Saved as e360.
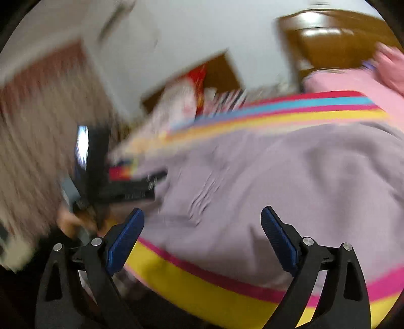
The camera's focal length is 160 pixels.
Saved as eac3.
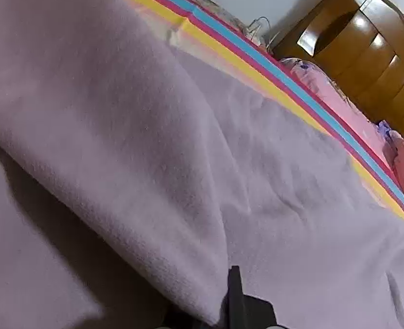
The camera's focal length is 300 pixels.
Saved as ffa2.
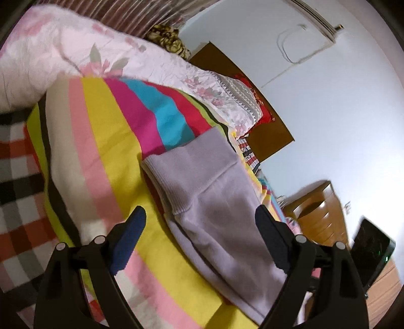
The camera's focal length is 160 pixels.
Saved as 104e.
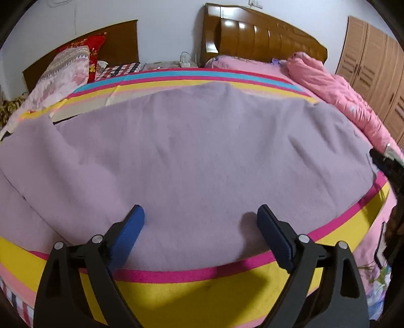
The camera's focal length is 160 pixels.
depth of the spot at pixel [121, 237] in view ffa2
7 cm
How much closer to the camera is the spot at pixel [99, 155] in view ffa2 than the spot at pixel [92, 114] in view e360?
169 cm
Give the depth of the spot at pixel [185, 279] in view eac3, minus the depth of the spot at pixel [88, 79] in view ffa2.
-9 cm
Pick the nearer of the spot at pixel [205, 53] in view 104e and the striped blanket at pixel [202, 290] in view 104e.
the striped blanket at pixel [202, 290] in view 104e
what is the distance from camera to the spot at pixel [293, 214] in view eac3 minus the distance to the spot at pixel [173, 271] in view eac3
11 cm
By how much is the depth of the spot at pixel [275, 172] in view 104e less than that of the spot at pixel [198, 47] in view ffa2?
138 cm
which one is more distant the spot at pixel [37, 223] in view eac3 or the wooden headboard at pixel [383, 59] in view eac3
the wooden headboard at pixel [383, 59] in view eac3
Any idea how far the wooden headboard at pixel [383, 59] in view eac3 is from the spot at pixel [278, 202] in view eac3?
161 cm
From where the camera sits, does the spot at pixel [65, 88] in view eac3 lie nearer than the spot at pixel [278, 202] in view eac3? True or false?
true
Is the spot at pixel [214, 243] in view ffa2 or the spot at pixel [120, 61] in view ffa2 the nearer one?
the spot at pixel [214, 243] in view ffa2
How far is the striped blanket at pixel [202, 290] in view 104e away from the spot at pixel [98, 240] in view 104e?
7 cm
